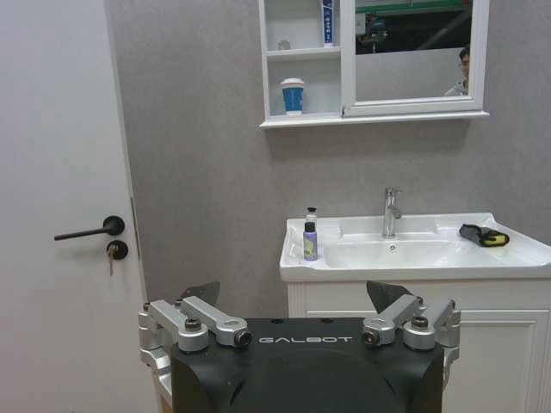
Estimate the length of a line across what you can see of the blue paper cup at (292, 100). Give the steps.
Physical size ≈ 12.6 cm
Opposite edges: (292, 78), (292, 114)
Size in pixels = 114 − 78 = 36 px
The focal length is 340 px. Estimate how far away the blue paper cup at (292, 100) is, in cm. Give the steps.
Distance from the camera = focal length × physical size ÷ size in pixels = 340 × 12.6 ÷ 36 = 119.0 cm
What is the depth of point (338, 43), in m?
1.212
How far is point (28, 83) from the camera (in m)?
0.799
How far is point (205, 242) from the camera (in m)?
1.454
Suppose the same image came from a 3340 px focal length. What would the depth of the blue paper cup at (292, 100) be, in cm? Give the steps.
Distance from the camera = focal length × physical size ÷ size in pixels = 3340 × 12.6 ÷ 36 = 1169.0 cm
